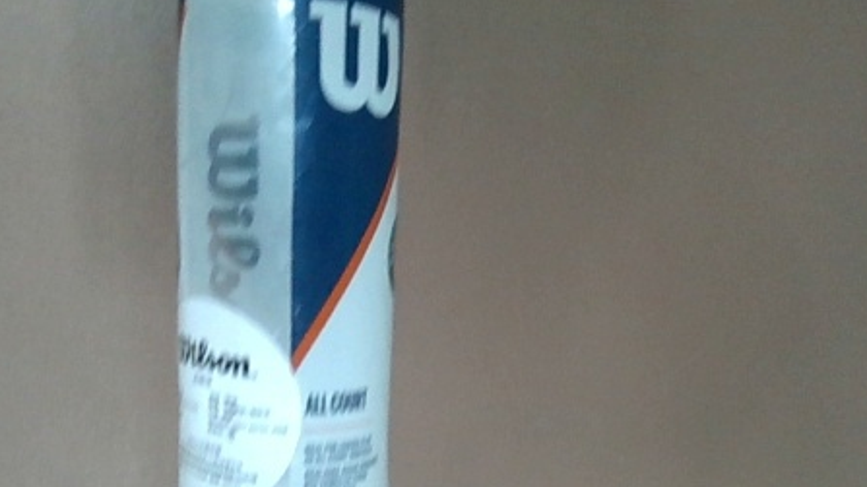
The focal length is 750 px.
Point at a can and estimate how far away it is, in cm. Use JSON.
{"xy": [288, 4], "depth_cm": 21.5}
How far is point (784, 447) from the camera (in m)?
0.350
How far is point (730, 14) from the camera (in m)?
0.314
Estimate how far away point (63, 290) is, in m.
0.290
